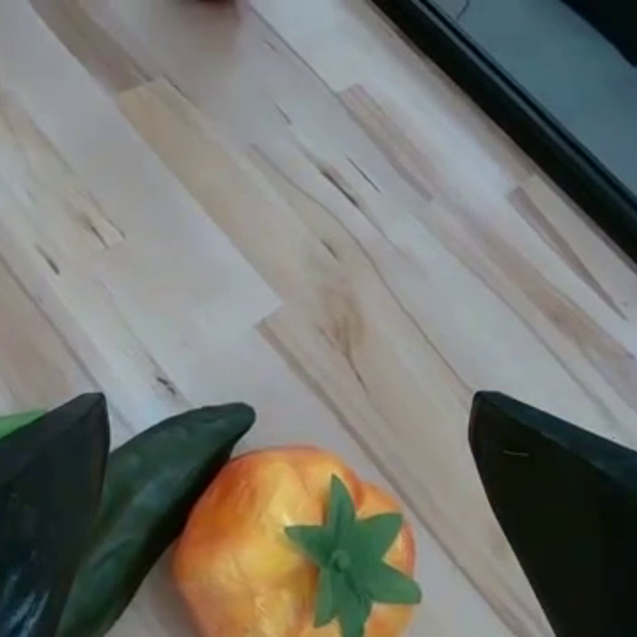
How far apart sideways are the gripper tips and the orange pepper, and in what direction (m)? Roughly is fine. -> 0.01 m to the left, roughly.
How far apart sideways are the gripper tips and the dark green cucumber located at [165, 466], and in what direction (m)? Roughly is fine. -> 0.04 m to the left, roughly.
How much further along its pointing direction must the tool tip go to reach the level of the dark green cucumber located at [165, 466] (m)? Roughly is fine. -> I'd say 0.08 m.
How far forward is the orange pepper, measured from the fingertips along where the gripper points (m)? Roughly is fine. -> Something like 0.04 m.
